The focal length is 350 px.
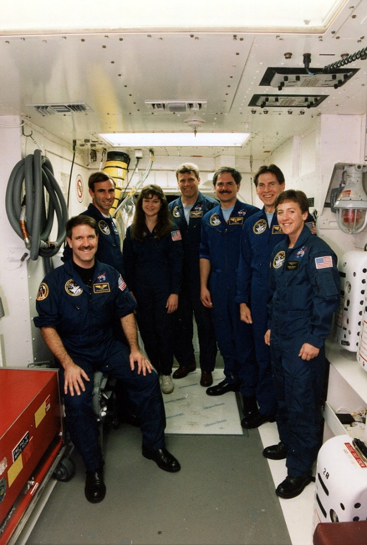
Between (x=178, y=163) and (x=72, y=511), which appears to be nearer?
(x=72, y=511)

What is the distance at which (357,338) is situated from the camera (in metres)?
2.14

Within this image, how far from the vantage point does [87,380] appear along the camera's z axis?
2135 mm

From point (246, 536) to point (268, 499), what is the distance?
284mm

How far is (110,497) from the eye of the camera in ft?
6.70

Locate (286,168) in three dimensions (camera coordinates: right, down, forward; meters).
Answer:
(1.07, -1.08, 3.65)

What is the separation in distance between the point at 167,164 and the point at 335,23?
3426 millimetres

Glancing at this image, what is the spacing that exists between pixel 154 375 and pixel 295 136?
252 centimetres

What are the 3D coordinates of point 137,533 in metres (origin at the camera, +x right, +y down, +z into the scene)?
(-0.23, 1.34, 1.80)

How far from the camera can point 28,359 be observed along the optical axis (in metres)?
2.81

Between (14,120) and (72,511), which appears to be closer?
(72,511)

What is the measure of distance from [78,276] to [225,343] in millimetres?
1370

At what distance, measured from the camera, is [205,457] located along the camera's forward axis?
7.73ft

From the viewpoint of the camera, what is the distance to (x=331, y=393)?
2203 millimetres

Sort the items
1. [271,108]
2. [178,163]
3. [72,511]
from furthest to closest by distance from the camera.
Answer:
[178,163] → [271,108] → [72,511]

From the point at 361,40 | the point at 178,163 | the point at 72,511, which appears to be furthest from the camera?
the point at 178,163

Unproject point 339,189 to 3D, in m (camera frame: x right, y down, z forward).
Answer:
(1.11, -0.59, 2.52)

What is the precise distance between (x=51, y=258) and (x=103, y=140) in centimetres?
140

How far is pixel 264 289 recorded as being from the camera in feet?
8.23

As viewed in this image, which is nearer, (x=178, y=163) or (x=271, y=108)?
(x=271, y=108)

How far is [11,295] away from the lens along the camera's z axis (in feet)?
9.08

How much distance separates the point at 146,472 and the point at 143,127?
2.65 meters

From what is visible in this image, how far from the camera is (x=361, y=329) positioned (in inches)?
78.4
